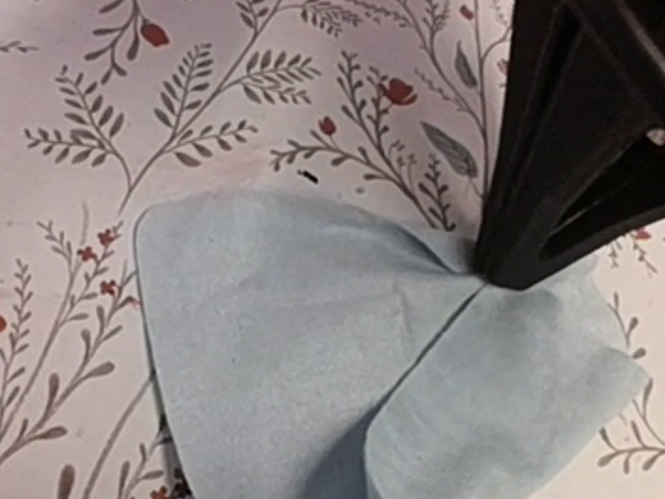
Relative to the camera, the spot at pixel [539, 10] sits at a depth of 0.13 metres.
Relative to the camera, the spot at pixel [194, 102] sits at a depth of 0.18 metres.
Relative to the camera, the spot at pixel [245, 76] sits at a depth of 0.19 metres.
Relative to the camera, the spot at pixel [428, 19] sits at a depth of 0.23 metres.
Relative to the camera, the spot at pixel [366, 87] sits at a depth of 0.20 metres.
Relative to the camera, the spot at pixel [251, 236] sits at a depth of 0.16 metres.
